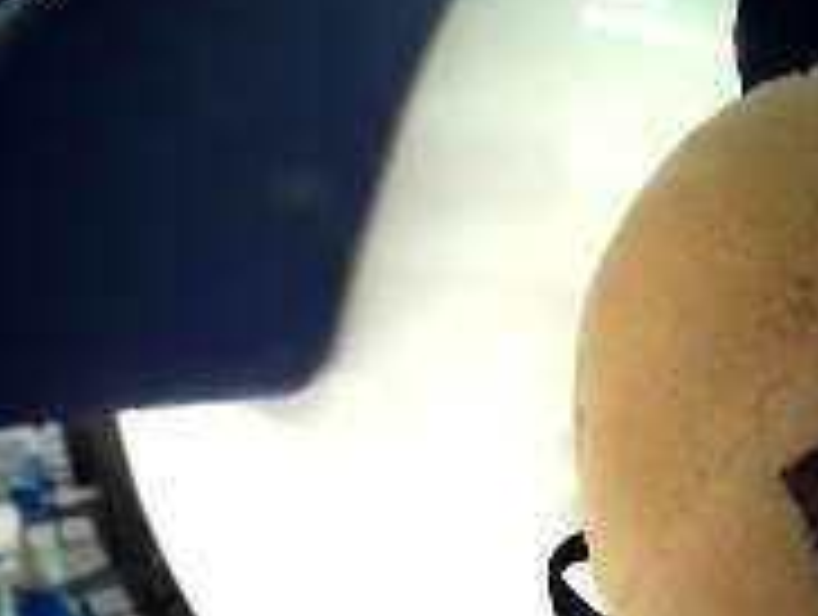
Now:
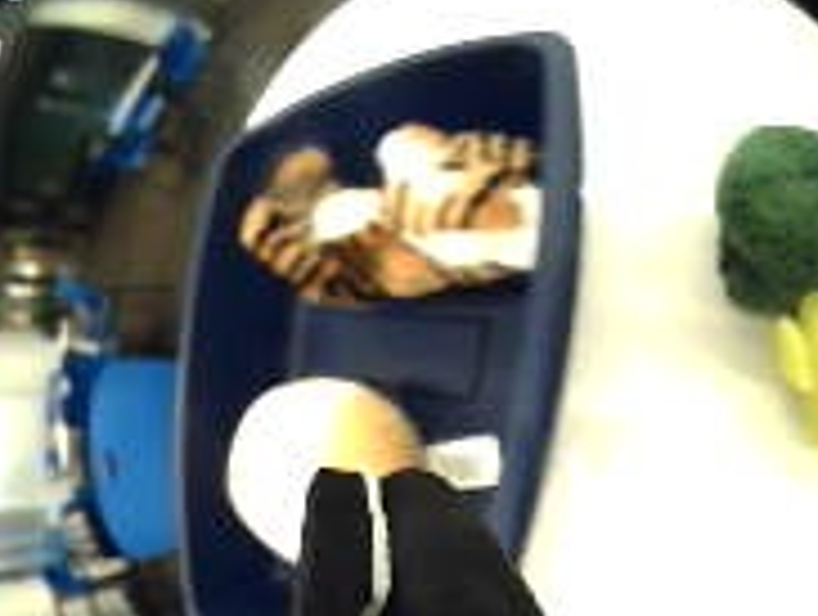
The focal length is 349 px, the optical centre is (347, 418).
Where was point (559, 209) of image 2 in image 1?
moved
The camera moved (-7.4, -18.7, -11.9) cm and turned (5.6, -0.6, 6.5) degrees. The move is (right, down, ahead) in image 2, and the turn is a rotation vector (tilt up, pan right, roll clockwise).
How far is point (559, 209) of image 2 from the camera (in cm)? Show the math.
Same point in image 1: it moved, so can't triangulate
Depth by eye ≈ 9.2 cm
